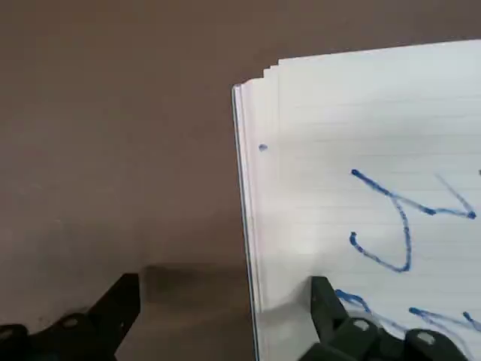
wrist view, how much up or down to line the jaws with the notebook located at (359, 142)? Answer in a sentence.
Offset is 7.2 cm up.

How far must I translate sideways so my jaws align with the notebook? Tell me briefly.
Approximately 6.4 cm to the right.

Report the depth value at the notebook. Tell me briefly.
Around 13.7 cm.

